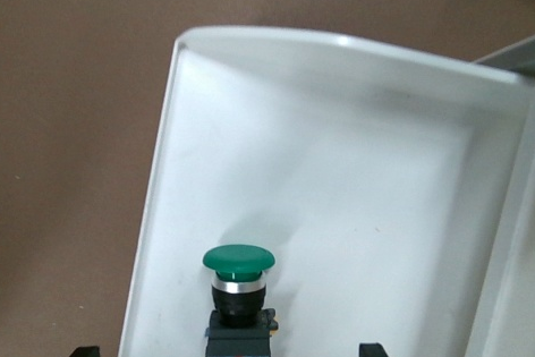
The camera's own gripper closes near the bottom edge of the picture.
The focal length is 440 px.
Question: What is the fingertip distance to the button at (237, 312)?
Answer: 2.5 inches.

